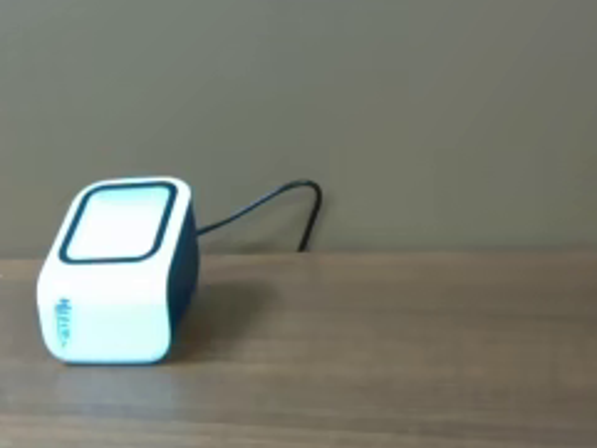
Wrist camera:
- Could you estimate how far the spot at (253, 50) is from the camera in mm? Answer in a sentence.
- The camera is 603 mm from the spot at (253, 50).
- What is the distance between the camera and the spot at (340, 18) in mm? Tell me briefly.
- 581 mm, roughly.
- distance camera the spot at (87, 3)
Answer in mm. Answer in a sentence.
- I'd say 609 mm.
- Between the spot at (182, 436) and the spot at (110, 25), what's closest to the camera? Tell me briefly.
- Looks like the spot at (182, 436).
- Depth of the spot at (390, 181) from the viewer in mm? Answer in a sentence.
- Its depth is about 623 mm.
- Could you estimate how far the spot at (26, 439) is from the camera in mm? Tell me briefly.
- 447 mm from the camera.
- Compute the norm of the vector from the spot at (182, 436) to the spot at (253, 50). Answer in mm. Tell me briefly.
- Somewhere around 298 mm.
